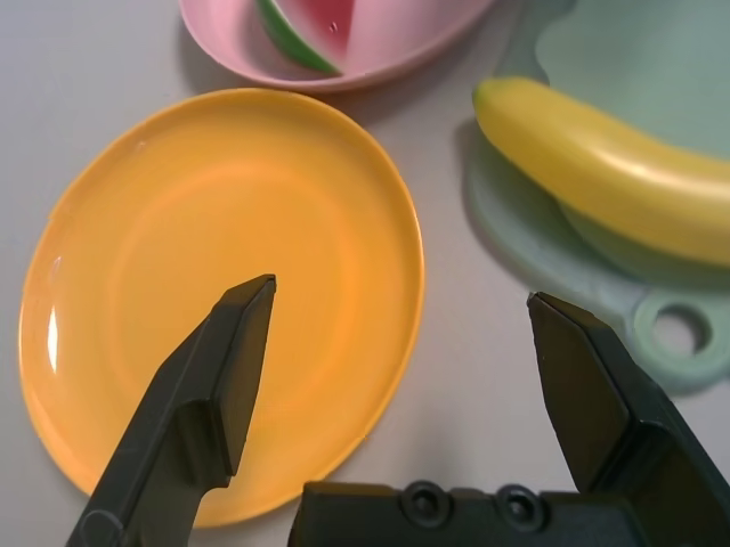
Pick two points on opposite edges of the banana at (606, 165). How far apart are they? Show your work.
True size: about 3.5 cm
Edge pixels: (586, 215), (624, 124)
Size in the image = sqrt((624 - 586)^2 + (215 - 124)^2) = 99 px
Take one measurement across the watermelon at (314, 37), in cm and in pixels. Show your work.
True size: about 4.1 cm
Edge pixels: (270, 37), (348, 37)
Size in the image = 348 - 270 = 78 px
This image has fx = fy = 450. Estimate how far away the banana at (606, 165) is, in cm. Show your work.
Depth = focal length * true size / size in the image = 450 * 3.5 / 99 = 15.9 cm
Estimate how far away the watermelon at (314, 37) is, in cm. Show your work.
Depth = focal length * true size / size in the image = 450 * 4.1 / 78 = 23.7 cm
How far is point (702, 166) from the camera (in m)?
0.153
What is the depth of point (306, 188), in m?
0.227
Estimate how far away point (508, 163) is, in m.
0.205
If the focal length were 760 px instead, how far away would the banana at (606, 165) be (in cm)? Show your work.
Depth = focal length * true size / size in the image = 760 * 3.5 / 99 = 26.9 cm
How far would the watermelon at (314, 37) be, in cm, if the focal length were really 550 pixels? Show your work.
Depth = focal length * true size / size in the image = 550 * 4.1 / 78 = 28.9 cm
